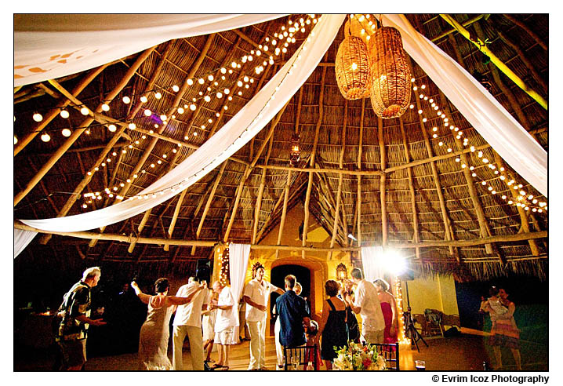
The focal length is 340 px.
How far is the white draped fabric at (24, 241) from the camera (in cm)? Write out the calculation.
Endpoints: (15, 228), (15, 258)
Real span ≈ 36.4 cm
Apparent span = 258 - 228 = 30 px
Distance from the camera = focal length · real span / apparent span = 340 · 36.4 / 30 = 412.5 cm
